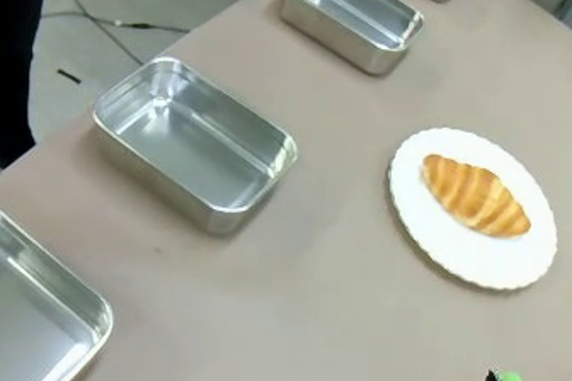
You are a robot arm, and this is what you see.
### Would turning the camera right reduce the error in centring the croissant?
yes

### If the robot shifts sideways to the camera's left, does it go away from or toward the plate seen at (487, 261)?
away from

